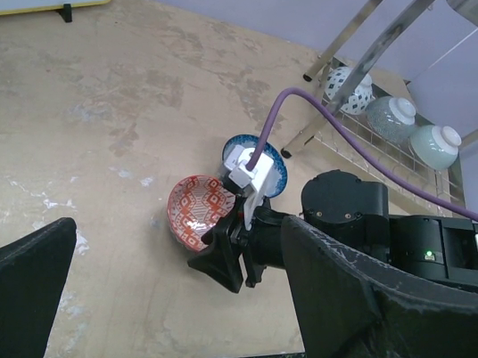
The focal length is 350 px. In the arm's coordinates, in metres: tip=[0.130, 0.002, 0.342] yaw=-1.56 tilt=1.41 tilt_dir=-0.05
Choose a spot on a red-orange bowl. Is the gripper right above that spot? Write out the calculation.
Red-orange bowl: at (199, 200)
Going straight down, the gripper lands at: (89, 327)
Offset right in the image ≈ 0.133 m
Offset up in the image ≈ 0.181 m
Image right, in the arm's axes = (cos(yaw), sin(yaw)) = (cos(-1.56), sin(-1.56)) = (0.011, -1.000)
Image up, in the arm's axes = (-sin(yaw), cos(yaw)) = (1.000, 0.011)
Move = offset right · image right + offset up · image up = 0.133 · (0.011, -1.000) + 0.181 · (1.000, 0.011) = (0.182, -0.131) m
Target = tip + move = (0.130, 0.002) + (0.182, -0.131) = (0.312, -0.129) m
Distance to move = √(0.182² + (-0.131)²) = 0.224 m
Lined up (within 0.02 m)? 0.224 ≥ 0.02, so no
